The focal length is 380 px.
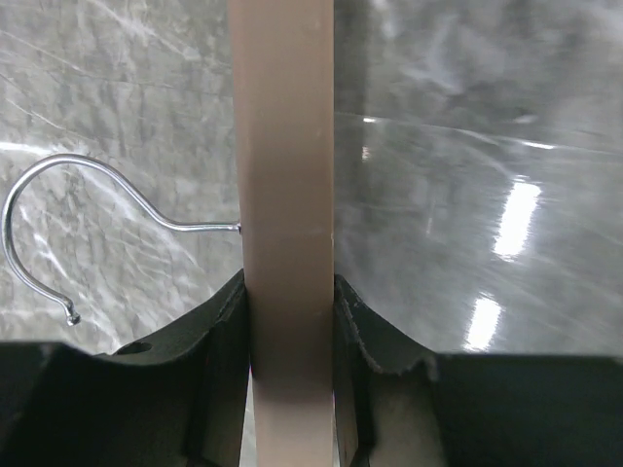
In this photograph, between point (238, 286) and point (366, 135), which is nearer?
point (238, 286)

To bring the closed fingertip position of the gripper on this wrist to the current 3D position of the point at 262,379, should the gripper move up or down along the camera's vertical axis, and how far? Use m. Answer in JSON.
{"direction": "down", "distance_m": 0.030}

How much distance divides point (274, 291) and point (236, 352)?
2.1 cm

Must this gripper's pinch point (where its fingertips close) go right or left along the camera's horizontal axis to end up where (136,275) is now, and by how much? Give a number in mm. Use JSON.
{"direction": "left", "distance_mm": 80}

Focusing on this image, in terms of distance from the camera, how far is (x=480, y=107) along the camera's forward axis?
134 mm

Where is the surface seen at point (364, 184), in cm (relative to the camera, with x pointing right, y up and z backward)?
(2.1, 2.0, -15.0)

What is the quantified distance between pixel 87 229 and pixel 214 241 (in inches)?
2.69

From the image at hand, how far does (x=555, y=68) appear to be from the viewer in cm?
12.6

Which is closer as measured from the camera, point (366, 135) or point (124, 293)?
point (366, 135)

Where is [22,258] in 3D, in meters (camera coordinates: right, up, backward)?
(-0.153, -0.012, -0.201)

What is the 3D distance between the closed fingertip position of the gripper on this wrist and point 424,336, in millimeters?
62

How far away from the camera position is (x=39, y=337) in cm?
21.4

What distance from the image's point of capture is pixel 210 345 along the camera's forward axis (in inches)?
3.24

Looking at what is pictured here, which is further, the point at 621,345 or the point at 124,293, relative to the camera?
the point at 124,293

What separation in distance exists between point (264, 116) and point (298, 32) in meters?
0.023

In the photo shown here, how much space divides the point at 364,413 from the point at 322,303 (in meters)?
0.056

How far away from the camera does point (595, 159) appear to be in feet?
0.428

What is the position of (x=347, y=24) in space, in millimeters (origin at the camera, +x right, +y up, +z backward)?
(13, 76, -136)

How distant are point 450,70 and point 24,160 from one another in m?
0.196

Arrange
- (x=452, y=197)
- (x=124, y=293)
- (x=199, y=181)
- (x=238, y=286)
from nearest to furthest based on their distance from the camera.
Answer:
(x=238, y=286)
(x=452, y=197)
(x=199, y=181)
(x=124, y=293)

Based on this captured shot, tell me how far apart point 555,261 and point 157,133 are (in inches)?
6.65

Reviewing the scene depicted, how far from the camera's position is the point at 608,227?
13.5cm

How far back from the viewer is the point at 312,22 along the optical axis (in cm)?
9.8

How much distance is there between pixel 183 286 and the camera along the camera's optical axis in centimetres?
18.3

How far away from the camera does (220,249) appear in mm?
173

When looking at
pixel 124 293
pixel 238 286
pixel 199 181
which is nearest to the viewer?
pixel 238 286

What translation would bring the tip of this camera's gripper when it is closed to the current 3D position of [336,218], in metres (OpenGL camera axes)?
(0.017, 0.025, -0.007)
